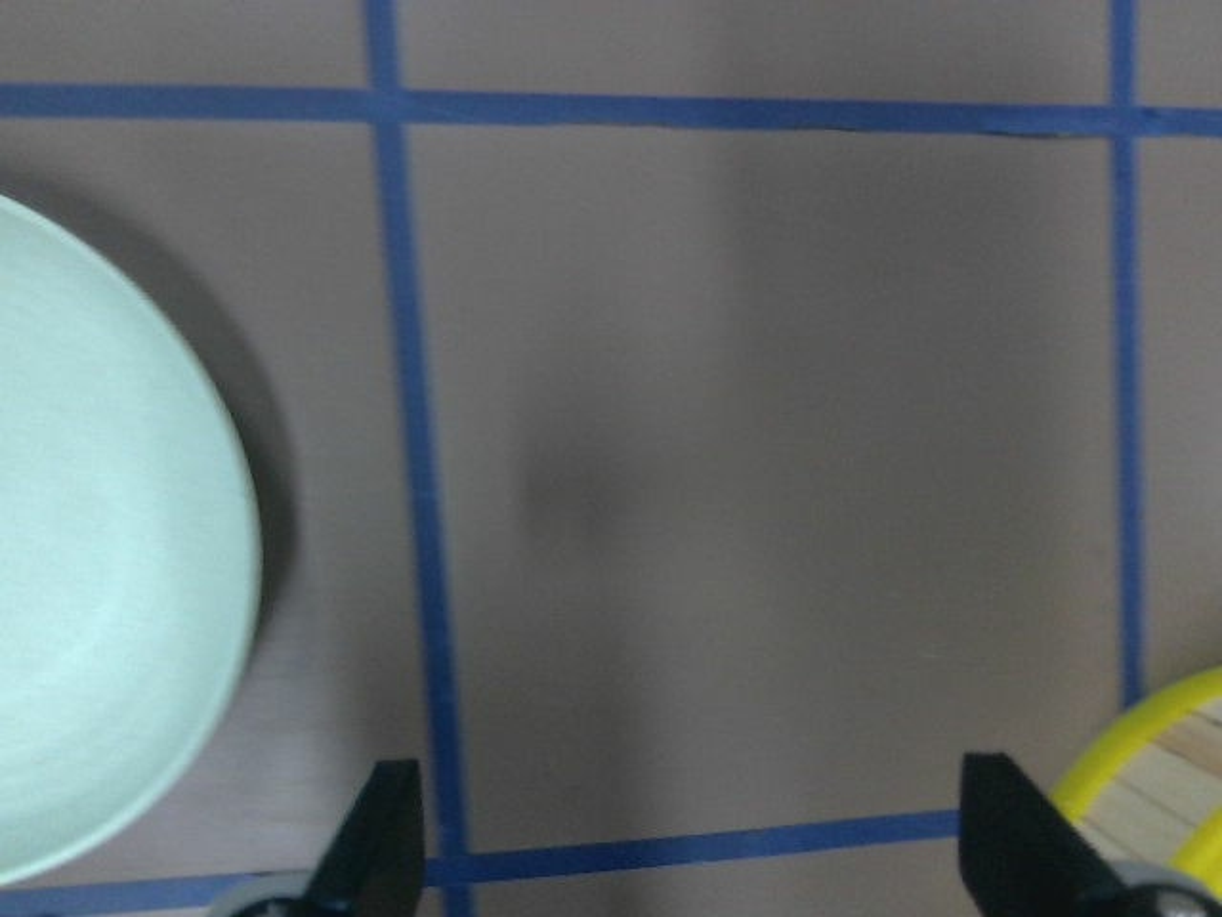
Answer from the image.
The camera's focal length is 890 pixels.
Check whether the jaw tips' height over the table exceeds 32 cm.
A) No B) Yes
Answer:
A
